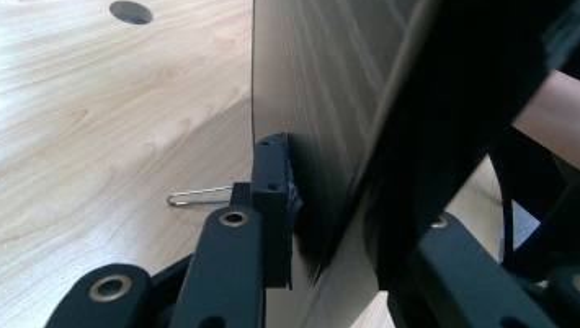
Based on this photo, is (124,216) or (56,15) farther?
(56,15)

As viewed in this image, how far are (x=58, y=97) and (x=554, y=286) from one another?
0.353 meters

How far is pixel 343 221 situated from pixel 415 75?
0.030 meters

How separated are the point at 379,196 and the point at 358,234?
10 mm

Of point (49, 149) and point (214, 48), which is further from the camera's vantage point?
point (214, 48)

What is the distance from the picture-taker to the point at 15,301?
20.1 cm

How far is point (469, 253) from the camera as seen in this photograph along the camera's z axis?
70 mm

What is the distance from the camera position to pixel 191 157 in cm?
32.0

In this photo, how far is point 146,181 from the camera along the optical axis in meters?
0.285

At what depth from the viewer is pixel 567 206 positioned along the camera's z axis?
0.421 metres

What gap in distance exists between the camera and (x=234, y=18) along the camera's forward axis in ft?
1.648

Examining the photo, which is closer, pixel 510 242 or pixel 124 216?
pixel 124 216

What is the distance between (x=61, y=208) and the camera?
0.244m

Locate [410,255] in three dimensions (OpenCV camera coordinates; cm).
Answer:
(2.4, 1.8, 7.2)

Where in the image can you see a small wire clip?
[198,198]

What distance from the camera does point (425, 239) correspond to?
75mm

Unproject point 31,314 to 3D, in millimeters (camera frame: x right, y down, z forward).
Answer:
(-151, 88, 201)

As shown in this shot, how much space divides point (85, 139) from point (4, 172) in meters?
0.061
